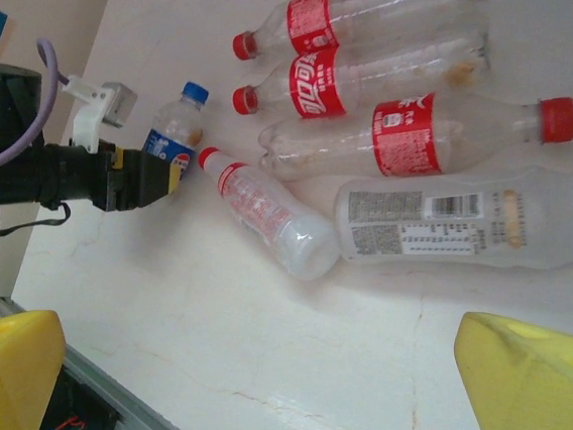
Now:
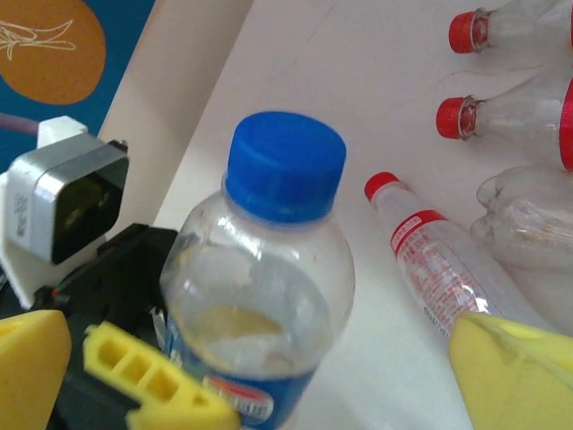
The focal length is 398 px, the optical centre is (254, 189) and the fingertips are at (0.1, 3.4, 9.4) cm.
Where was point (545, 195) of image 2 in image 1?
[293, 133]
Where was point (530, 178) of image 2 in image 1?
[285, 126]
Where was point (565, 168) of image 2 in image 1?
[301, 116]
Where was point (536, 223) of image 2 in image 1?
[291, 150]
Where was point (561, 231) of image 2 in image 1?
[304, 151]
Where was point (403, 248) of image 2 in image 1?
[224, 189]
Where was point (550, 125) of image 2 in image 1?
[287, 93]
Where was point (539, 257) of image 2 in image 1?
[297, 170]
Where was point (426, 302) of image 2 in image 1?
[241, 215]
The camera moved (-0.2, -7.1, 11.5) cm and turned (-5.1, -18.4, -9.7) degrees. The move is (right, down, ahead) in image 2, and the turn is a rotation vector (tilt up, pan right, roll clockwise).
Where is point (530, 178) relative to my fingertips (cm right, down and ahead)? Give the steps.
Match in image 1: (285, 126)
Lens distortion: small
Corrected for the turn = (285, 126) rotated by (5.1, 18.4, 9.7) degrees = (438, 100)
Parallax in x = 438 - 530 = -92 px
Pixels from centre = 438 - 254 = 184 px
Depth = (focal length × move right - pixels from centre × move ahead) / parallax = (398 × (-0.2) - 184 × 11.5) / (-92) = (-79.6 - 2116) / (-92) = -2195.6 / (-92) = 23.9 cm
Right of the camera ≈ 16.8 cm
Down from the camera ≈ -0.7 cm
Offset = (right, down, depth) - fingertips = (16.8, -0.7, 23.9) - (0.1, 3.4, 9.4) = (16.7, -4.1, 14.5) cm
Between the fingers? no
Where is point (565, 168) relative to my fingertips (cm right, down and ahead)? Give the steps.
Match in image 1: (301, 116)
Lens distortion: small
Corrected for the turn = (301, 116) rotated by (5.1, 18.4, 9.7) degrees = (460, 91)
Parallax in x = 460 - 565 = -105 px
Pixels from centre = 460 - 254 = 206 px
Depth = (focal length × move right - pixels from centre × move ahead) / parallax = (398 × (-0.2) - 206 × 11.5) / (-105) = (-79.6 - 2369) / (-105) = -2448.6 / (-105) = 23.3 cm
Right of the camera ≈ 18.5 cm
Down from the camera ≈ -1.3 cm
Offset = (right, down, depth) - fingertips = (18.5, -1.3, 23.3) - (0.1, 3.4, 9.4) = (18.4, -4.7, 13.9) cm
Between the fingers? no
